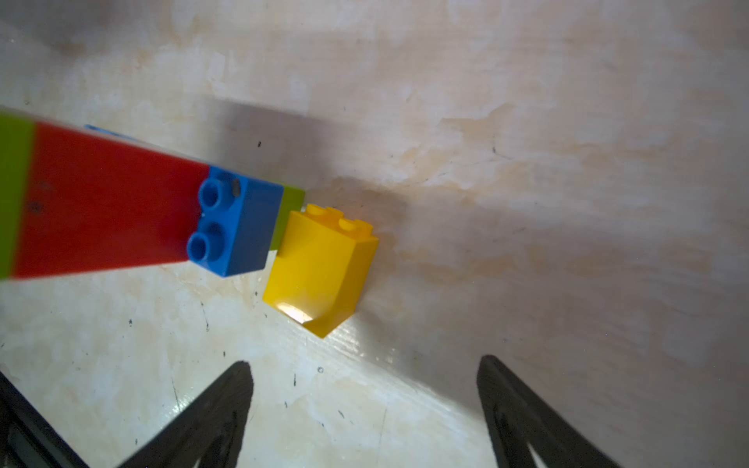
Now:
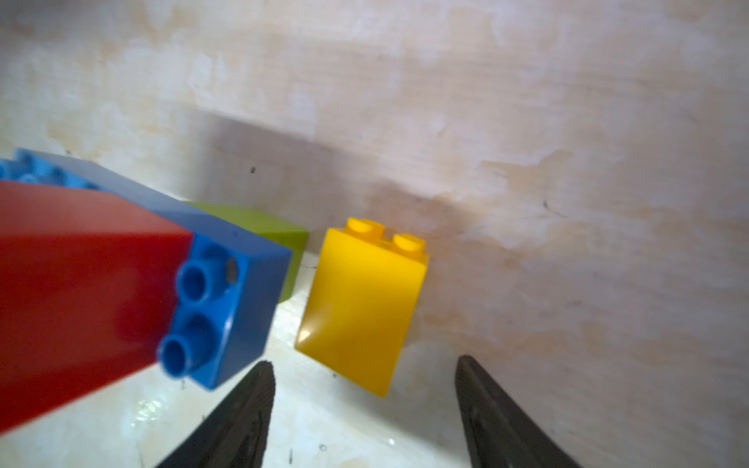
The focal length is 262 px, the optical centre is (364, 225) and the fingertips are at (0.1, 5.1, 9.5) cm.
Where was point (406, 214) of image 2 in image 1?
[382, 169]
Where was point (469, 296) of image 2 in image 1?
[434, 232]
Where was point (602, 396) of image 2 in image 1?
[544, 306]
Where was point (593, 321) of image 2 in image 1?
[535, 243]
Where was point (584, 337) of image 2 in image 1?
[528, 257]
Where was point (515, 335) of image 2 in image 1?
[473, 262]
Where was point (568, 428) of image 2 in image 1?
[518, 335]
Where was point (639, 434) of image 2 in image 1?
[575, 335]
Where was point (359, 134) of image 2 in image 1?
[343, 106]
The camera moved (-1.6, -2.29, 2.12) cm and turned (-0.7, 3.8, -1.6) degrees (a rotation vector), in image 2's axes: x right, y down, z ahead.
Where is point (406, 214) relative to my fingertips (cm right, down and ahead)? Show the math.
In image 1: (382, 169)
Lens distortion: small
Corrected for the turn = (382, 169) rotated by (0.7, -3.8, 1.6) degrees = (366, 166)
Parallax in y = 166 − 214 = -48 px
Pixels from centre = 166 − 225 = -59 px
Depth = (focal length × move down − pixels from centre × move ahead) ÷ parallax = (262 × (-2.29) − (-59) × 2.12) ÷ (-48) = (-599.98 − (-125.08)) ÷ (-48) = -474.9 ÷ (-48) = 9.9 cm
Right of the camera = (x − centre x) × depth ÷ focal length = (406 − 364) × 9.9 ÷ 262 = 1.6 cm
Down from the camera = (y − centre y) × depth ÷ focal length = (214 − 225) × 9.9 ÷ 262 = -0.4 cm
From the fingertips = (right, down, depth) − fingertips = (1.6, -0.4, 9.9) − (0.1, 5.1, 9.5) = (1.5, -5.5, 0.4) cm
Between the fingers? no
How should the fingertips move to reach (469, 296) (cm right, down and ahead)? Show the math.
In image 1: (434, 232)
Lens distortion: small
Corrected for the turn = (434, 232) rotated by (0.7, -3.8, 1.6) degrees = (415, 230)
Parallax in y = 230 − 296 = -66 px
Pixels from centre = 230 − 225 = 5 px
Depth = (focal length × move down − pixels from centre × move ahead) ÷ parallax = (262 × (-2.29) − 5 × 2.12) ÷ (-66) = (-599.98 − 10.6) ÷ (-66) = -610.58 ÷ (-66) = 9.3 cm
Right of the camera ≈ 3.7 cm
Down from the camera ≈ 2.3 cm
From the fingertips = (right, down, depth) − fingertips = (3.7, 2.3, 9.3) − (0.1, 5.1, 9.5) = (3.6, -2.8, -0.2) cm
Between the fingers? no
